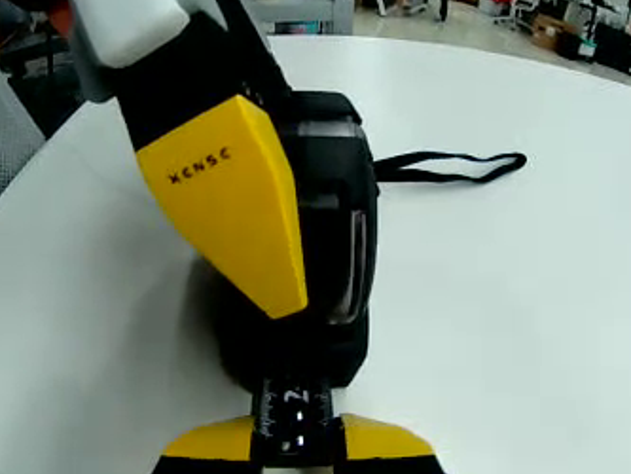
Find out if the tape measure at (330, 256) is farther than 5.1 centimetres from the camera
Yes.
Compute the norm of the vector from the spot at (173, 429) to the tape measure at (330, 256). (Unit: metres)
0.085 metres.
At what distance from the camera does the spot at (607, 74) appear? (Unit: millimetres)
3039 millimetres.
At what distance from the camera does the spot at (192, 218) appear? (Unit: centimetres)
7.9 centimetres.
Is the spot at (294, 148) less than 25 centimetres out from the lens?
Yes.
